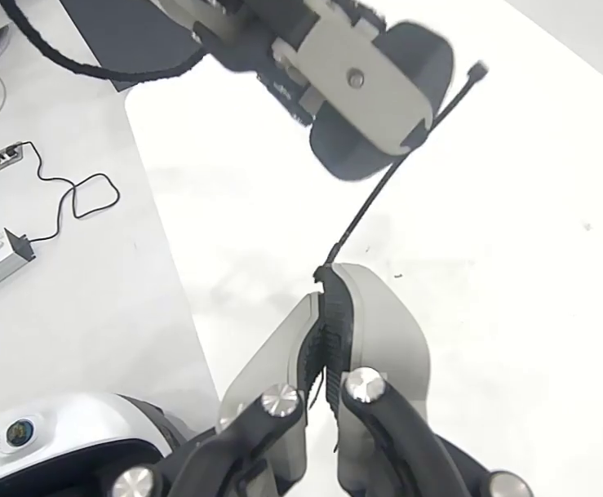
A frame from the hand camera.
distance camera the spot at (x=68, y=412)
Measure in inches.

Somewhere near 27.1 inches.

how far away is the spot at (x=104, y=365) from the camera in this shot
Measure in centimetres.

I'd estimate 108.0 centimetres.

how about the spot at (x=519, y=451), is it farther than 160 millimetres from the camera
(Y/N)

Y

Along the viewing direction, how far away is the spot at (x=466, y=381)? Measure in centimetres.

It's 33.1 centimetres away.

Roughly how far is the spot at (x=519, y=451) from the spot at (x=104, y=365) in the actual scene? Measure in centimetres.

Estimated: 107.9 centimetres.

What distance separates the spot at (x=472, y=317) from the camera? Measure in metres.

0.362 metres, roughly.

